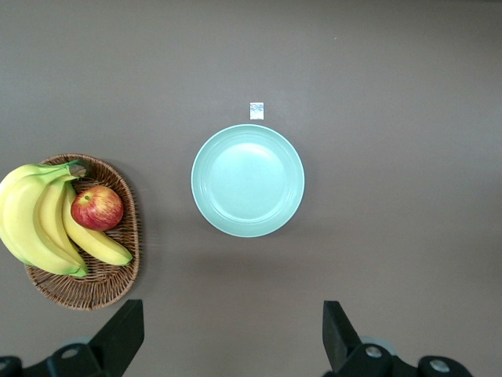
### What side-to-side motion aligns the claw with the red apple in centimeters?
Left 24.1 cm

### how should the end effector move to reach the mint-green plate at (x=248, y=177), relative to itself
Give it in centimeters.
Right 0.0 cm / up 5.5 cm / forward 39.0 cm

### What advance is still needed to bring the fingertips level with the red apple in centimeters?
32.1 cm

